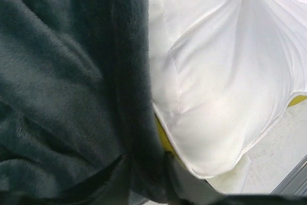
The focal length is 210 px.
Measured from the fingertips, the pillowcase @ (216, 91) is 6.3 centimeters away.
